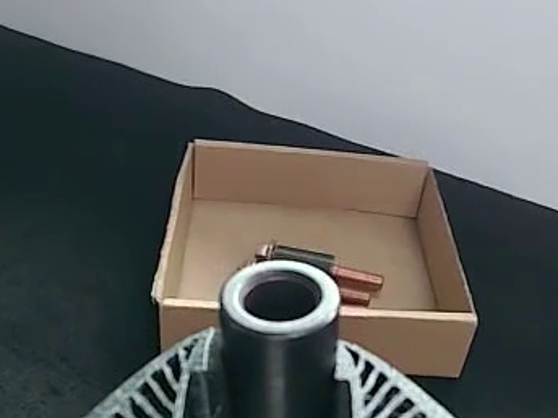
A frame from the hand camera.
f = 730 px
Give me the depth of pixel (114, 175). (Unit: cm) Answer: Close to 49.9 cm.
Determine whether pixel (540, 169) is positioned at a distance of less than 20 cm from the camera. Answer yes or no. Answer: No
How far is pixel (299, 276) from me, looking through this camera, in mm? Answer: Pixel (299, 276) sits about 124 mm away.
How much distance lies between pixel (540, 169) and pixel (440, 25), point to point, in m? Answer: 0.121 m
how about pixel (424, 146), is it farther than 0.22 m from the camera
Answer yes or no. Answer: Yes
